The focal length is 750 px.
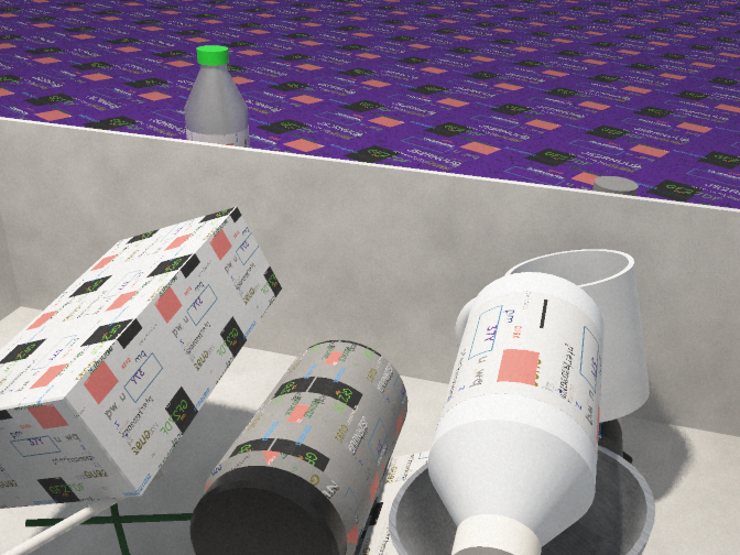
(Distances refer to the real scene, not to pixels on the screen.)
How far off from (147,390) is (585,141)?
95.7cm

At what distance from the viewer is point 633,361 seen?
16.95 inches

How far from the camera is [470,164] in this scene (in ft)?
3.418

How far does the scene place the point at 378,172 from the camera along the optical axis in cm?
51.3

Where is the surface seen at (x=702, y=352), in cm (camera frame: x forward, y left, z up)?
(50.7, -22.7, -5.1)

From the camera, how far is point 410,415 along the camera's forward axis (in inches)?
21.22

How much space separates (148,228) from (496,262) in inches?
10.59

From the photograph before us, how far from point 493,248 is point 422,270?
5.5cm

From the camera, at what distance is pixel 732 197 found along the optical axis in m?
0.961

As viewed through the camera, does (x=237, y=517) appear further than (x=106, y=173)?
No

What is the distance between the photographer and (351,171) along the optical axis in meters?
0.518

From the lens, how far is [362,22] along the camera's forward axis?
2075mm

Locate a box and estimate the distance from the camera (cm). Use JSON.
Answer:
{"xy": [116, 366], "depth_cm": 33.5}

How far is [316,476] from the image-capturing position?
1.074 ft

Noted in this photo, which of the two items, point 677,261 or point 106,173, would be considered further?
point 106,173

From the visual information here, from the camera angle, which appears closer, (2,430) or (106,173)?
(2,430)

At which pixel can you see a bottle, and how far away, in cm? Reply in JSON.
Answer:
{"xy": [521, 416], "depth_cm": 26.9}

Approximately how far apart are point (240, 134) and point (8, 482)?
470 millimetres

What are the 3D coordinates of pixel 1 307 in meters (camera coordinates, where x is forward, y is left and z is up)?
(0.636, 0.308, -0.025)
